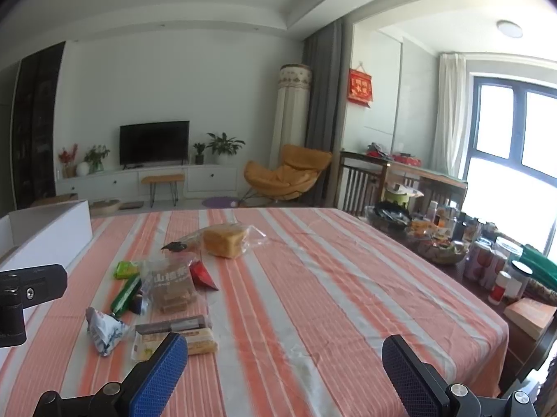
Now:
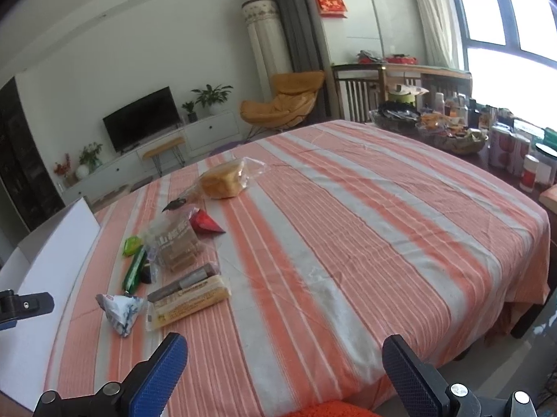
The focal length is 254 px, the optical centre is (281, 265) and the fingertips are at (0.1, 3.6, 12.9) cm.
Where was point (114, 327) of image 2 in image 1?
[95, 343]
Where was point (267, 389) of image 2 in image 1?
out of view
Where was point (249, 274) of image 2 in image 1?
[236, 336]
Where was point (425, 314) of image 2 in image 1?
[386, 400]
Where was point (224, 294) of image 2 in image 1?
[212, 348]
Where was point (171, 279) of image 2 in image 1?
[160, 318]
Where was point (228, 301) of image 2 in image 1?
[213, 355]
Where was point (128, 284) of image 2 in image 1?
[116, 307]
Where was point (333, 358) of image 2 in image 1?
out of view
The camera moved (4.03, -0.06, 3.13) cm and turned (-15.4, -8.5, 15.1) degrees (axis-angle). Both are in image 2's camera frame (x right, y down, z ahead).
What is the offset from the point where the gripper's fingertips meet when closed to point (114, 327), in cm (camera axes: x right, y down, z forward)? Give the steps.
Same point in image 1: (95, 343)
Lens distortion: significant, but it mostly cancels in the depth
With the camera's turn undone = (95, 343) rotated by (15.4, 8.5, -15.1) degrees = (170, 304)
Parallax in x = 170 - 114 = 56 px
Pixels from centre = 170 - 281 = -111 px
Depth = (focal length × move right - pixels from centre × move ahead) / parallax = (254 × 4.03 - (-111) × 3.13) / 56 = (1023.62 - (-347.43)) / 56 = 1371.05 / 56 = 24.5 cm
Right of the camera ≈ -19.6 cm
Down from the camera ≈ 7.3 cm
Offset = (right, down, depth) - fingertips = (-19.6, 7.3, 24.5) - (0.1, 3.6, 12.9) = (-19.7, 3.7, 11.6) cm
Between the fingers? no
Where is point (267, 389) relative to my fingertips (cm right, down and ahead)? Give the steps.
Same point in image 1: out of view, so can't triangulate
Depth ≈ 18.4 cm
Right of the camera ≈ -1.1 cm
Down from the camera ≈ 9.8 cm
Offset = (right, down, depth) - fingertips = (-1.1, 9.8, 18.4) - (0.1, 3.6, 12.9) = (-1.2, 6.2, 5.5) cm
Between the fingers? no
